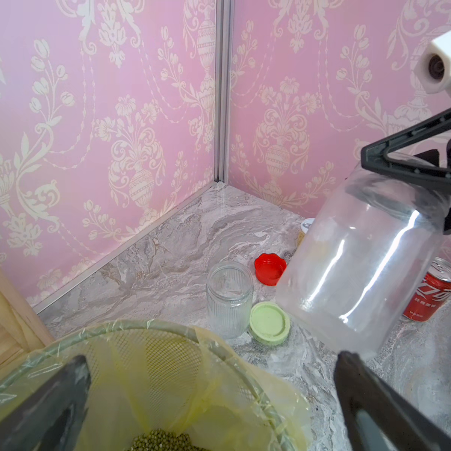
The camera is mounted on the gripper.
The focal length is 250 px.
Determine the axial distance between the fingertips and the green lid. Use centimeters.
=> Around 29.7 cm forward.
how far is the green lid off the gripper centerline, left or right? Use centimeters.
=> It comes to 11.2 cm right.
